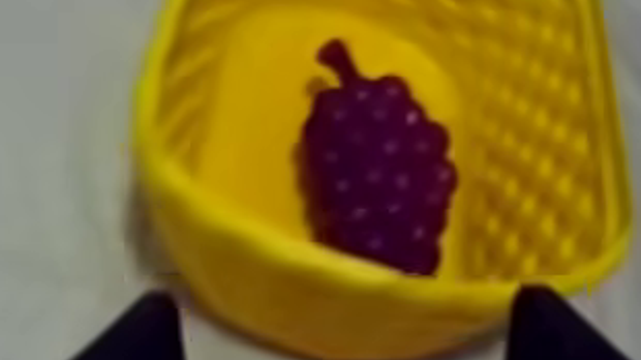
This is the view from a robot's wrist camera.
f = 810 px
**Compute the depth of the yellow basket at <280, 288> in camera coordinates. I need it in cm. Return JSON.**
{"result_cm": 24.9}

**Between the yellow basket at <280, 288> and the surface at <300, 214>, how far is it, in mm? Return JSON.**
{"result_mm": 111}

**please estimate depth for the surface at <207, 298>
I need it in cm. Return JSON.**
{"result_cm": 29.7}

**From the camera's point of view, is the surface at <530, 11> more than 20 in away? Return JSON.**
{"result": false}

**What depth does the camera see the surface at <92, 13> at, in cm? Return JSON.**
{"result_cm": 38.8}

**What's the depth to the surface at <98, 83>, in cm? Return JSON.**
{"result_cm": 36.8}

